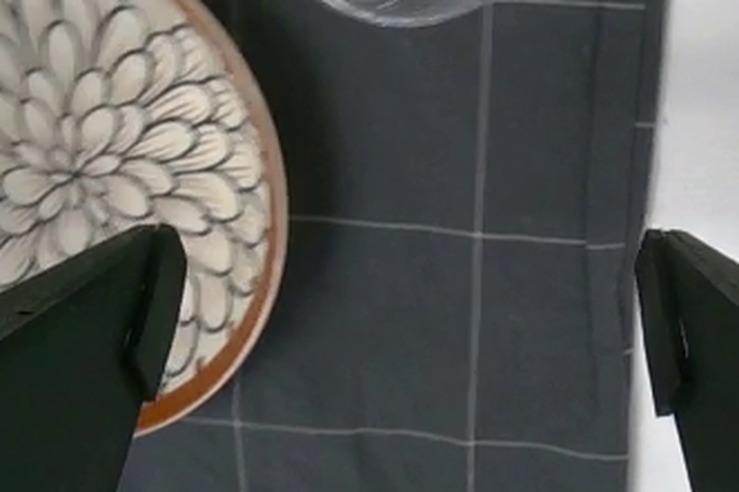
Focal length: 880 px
- fingers to the cloth @ x=412, y=444 forward along the gripper's pointing direction (cm): 5.2
- sideways offset of the plate @ x=23, y=96 from fingertips (cm; count right as positive): -16.6
- fingertip plane to the plate @ x=23, y=96 (cm): 15.9
